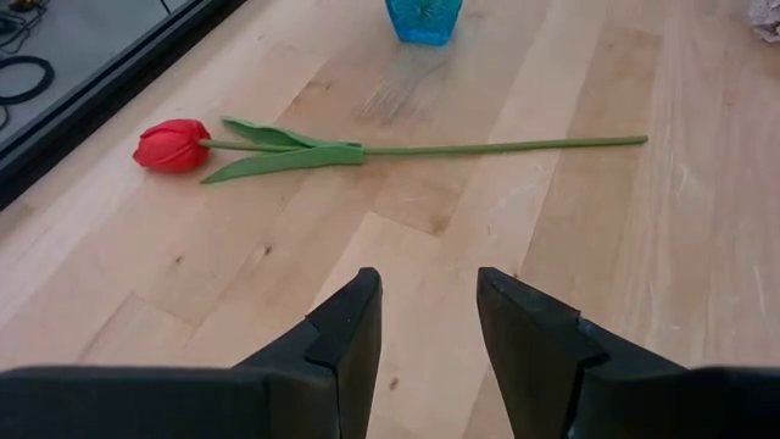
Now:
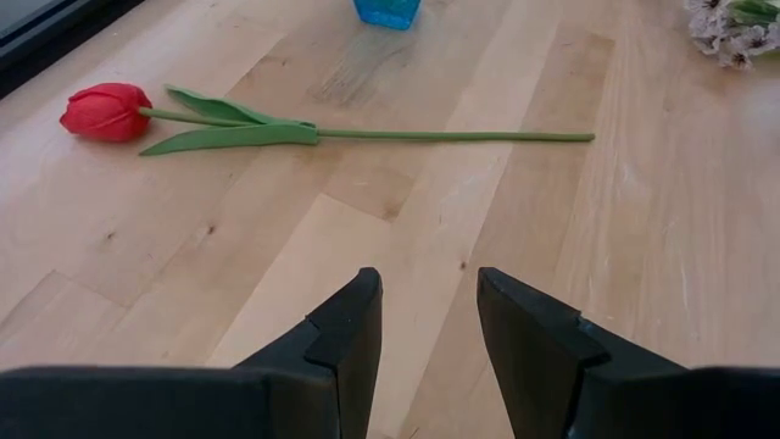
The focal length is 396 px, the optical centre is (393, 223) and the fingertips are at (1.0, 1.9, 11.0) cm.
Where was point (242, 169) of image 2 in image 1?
[293, 192]
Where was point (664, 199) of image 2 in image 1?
[731, 198]
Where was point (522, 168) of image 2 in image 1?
[571, 175]
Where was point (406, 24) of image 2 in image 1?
[444, 40]
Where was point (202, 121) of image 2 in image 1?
[256, 148]
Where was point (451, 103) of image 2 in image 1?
[493, 113]
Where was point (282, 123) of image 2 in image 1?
[329, 145]
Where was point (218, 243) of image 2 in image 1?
[275, 263]
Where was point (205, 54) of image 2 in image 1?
[255, 84]
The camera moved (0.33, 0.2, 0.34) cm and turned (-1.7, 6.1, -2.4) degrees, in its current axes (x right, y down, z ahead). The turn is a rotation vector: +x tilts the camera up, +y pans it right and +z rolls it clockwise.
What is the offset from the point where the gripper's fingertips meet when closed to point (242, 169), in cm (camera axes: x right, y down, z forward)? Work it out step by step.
Same point in image 1: (293, 192)
Lens distortion: small
Without the rotation = (293, 192) rotated by (1.7, -6.1, 2.4) degrees = (248, 174)
Disparity in x = 248 − 242 = 6 px, too small to triangulate
Estimated depth ≈ 23.4 cm
Right of the camera = (x − centre x) × depth / focal length = (242 − 393) × 23.4 / 396 = -8.9 cm
Down from the camera = (y − centre y) × depth / focal length = (169 − 223) × 23.4 / 396 = -3.2 cm
From the fingertips = (right, down, depth) − fingertips = (-8.9, -3.2, 23.4) − (1.0, 1.9, 11.0) = (-9.9, -5.1, 12.4) cm
Between the fingers? no
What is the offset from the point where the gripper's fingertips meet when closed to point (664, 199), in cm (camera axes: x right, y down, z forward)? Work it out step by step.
Same point in image 1: (731, 198)
Lens distortion: small
Without the rotation = (731, 198) rotated by (1.7, -6.1, 2.4) degrees = (665, 201)
Disparity in y = 201 − 199 = 2 px, too small to triangulate
Estimated depth ≈ 25.2 cm
Right of the camera ≈ 17.5 cm
Down from the camera ≈ -1.6 cm
From the fingertips = (right, down, depth) − fingertips = (17.5, -1.6, 25.2) − (1.0, 1.9, 11.0) = (16.5, -3.5, 14.2) cm
Between the fingers? no
